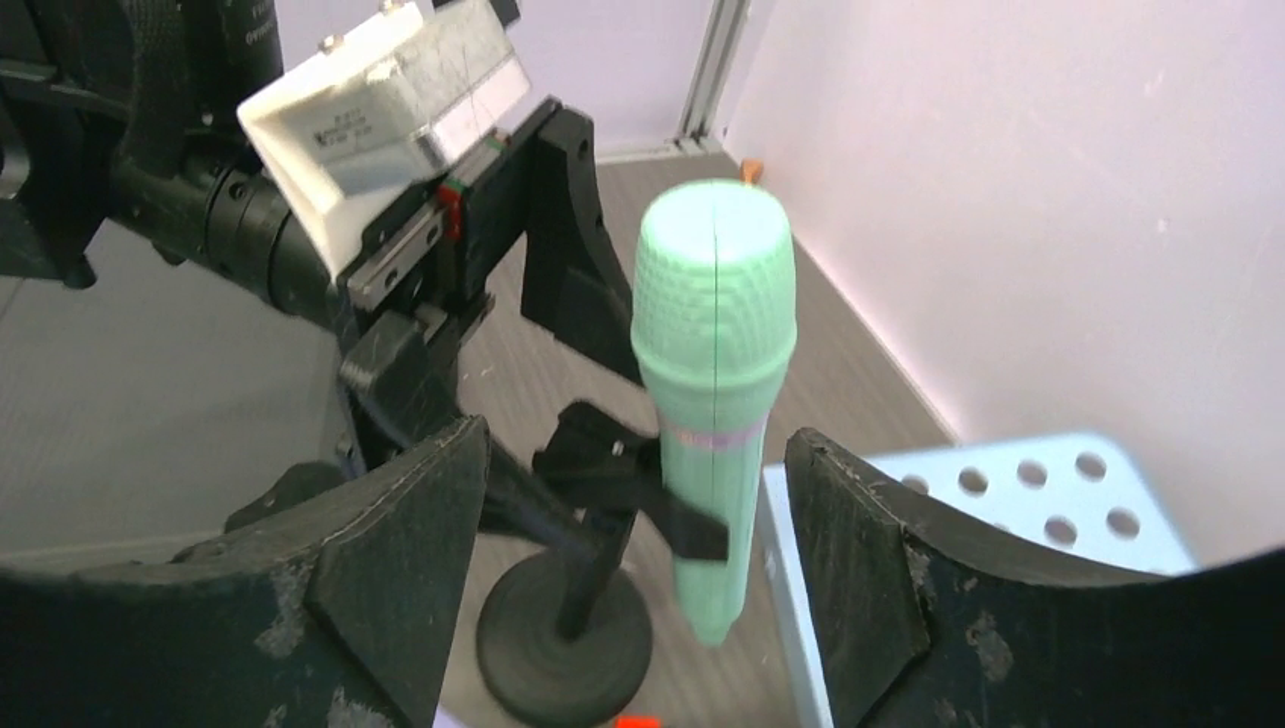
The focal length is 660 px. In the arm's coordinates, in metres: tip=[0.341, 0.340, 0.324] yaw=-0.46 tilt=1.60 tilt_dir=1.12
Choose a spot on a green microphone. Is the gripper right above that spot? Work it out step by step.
Green microphone: at (715, 332)
Spot straight below the gripper: (543, 674)
Error right in the picture ≈ 0.018 m
Error up in the picture ≈ 0.025 m
Picture right, in the arm's axes = (cos(yaw), sin(yaw)) = (cos(-0.46), sin(-0.46)) = (0.896, -0.444)
Picture up, in the arm's axes = (-sin(yaw), cos(yaw)) = (0.444, 0.896)
Move = error right · picture right + error up · picture up = 0.018 · (0.896, -0.444) + 0.025 · (0.444, 0.896) = (0.027, 0.014) m
New position = tip + move = (0.341, 0.340) + (0.027, 0.014) = (0.368, 0.354) m
Distance to move = √(0.027² + 0.014²) = 0.030 m
Lined up (within 0.02 m)? 0.030 ≥ 0.02, so no
